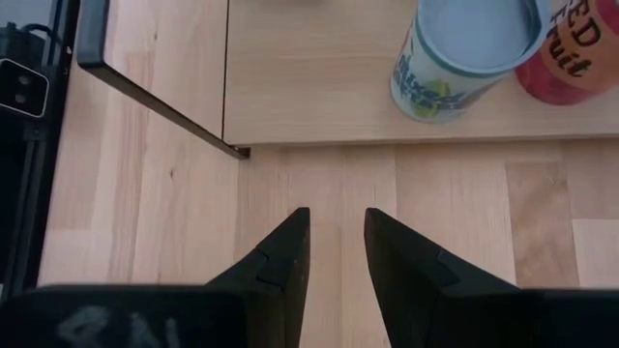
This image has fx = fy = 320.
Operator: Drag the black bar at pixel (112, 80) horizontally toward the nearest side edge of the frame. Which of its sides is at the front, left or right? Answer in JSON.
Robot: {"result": "left"}
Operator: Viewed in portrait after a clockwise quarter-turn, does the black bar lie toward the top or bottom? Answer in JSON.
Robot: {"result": "top"}
